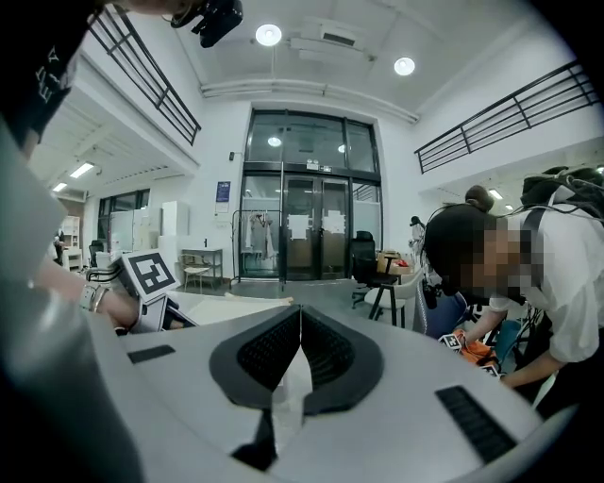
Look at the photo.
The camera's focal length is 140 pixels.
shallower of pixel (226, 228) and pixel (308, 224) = pixel (226, 228)
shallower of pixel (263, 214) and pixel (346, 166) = pixel (263, 214)
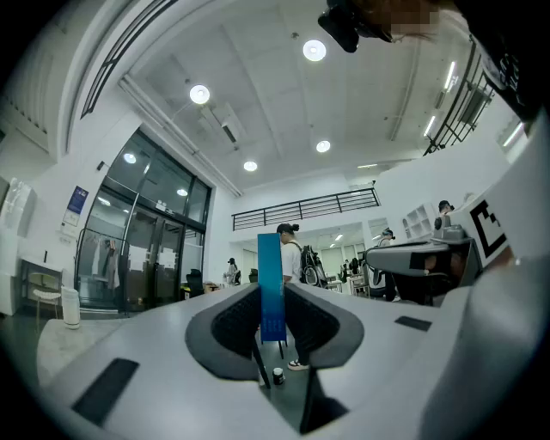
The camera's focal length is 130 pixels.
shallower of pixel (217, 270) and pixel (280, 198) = pixel (217, 270)
